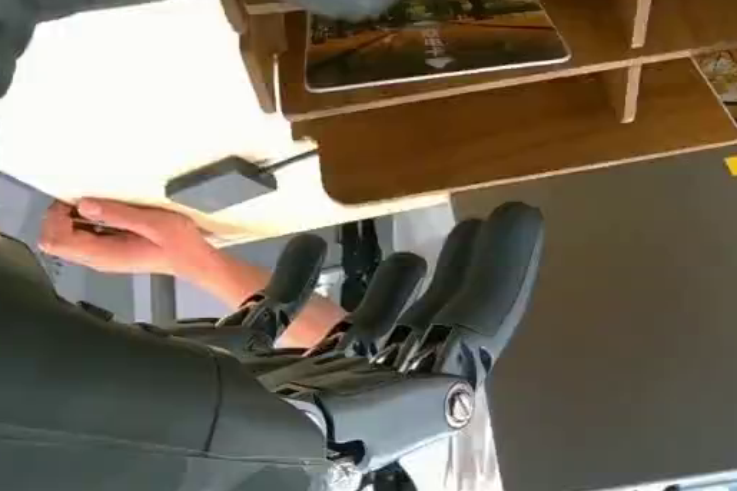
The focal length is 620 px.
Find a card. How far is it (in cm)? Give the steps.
Pixel: (478, 30)
Edge pixels: (306, 50), (549, 20)
Span in the image = √((549 - 306)² + (50 - 20)²) = 245 px
Physical span ≈ 5.4 cm
Depth = focal length · physical span / span in the image = 620 · 5.4 / 245 = 13.7 cm
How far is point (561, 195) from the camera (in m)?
0.323
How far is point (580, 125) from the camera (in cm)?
19.5
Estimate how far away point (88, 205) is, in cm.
47.4
